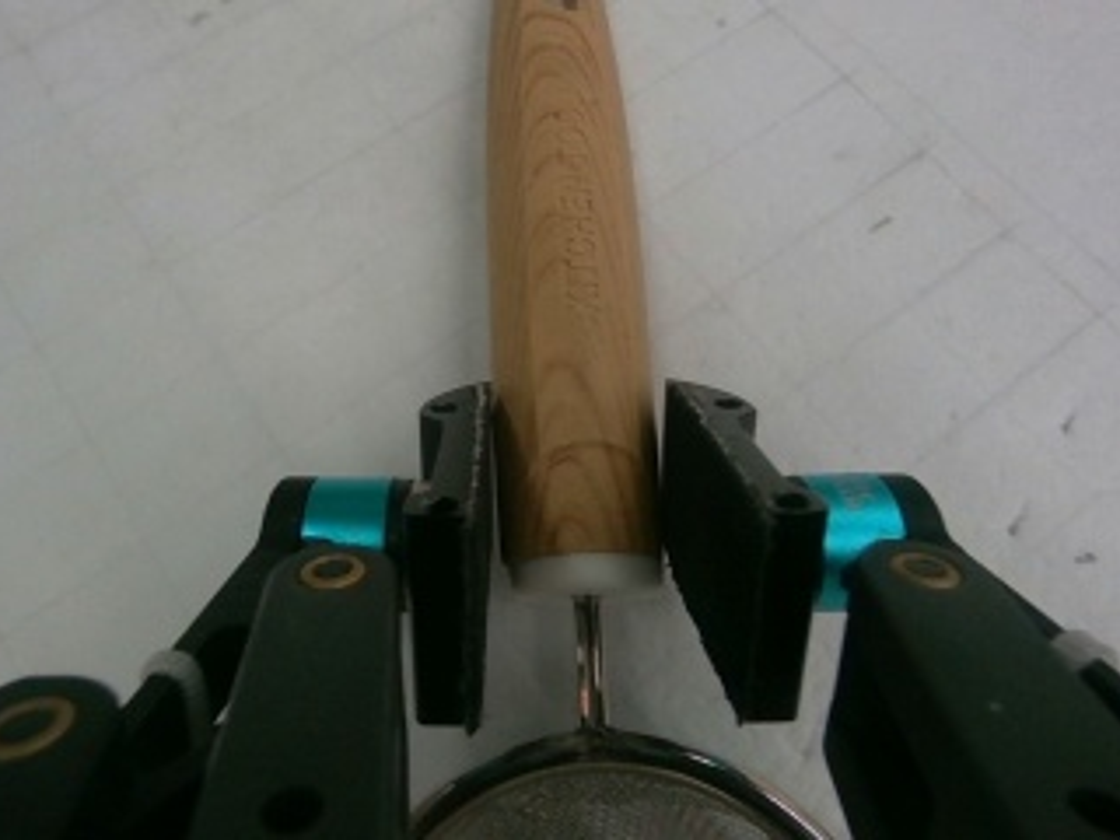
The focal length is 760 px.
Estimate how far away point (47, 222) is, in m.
0.13
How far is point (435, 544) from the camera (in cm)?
6.9
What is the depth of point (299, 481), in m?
0.08
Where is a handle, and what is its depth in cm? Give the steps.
Location: (572, 264)
Edge pixels: (490, 301), (647, 290)
Size in the image = √((647 - 490)² + (301 - 290)²) = 157 px
True size ≈ 2.0 cm
Distance = focal length × true size / size in the image = 760 × 2.0 / 157 = 9.7 cm
